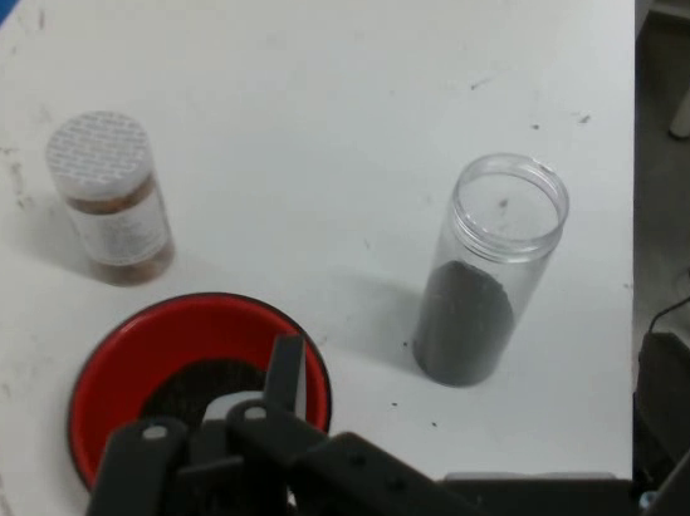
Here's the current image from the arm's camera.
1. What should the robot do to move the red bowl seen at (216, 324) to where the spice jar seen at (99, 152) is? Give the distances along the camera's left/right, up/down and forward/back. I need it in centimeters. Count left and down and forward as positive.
7.1, -11.2, -2.0
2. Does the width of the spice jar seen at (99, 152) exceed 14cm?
no
